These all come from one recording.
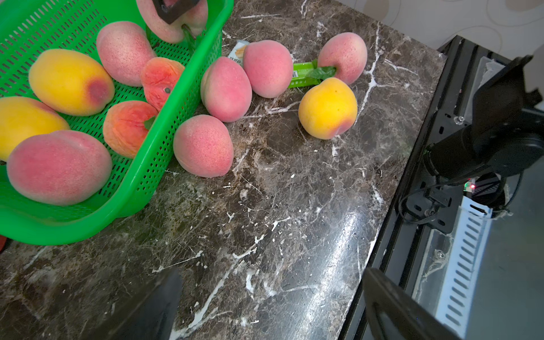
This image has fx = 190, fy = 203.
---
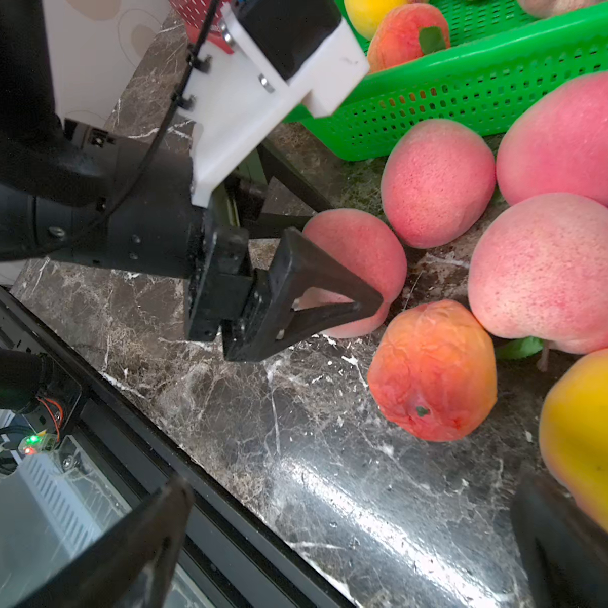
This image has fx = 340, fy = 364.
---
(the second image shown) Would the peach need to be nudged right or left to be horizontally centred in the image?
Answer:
left
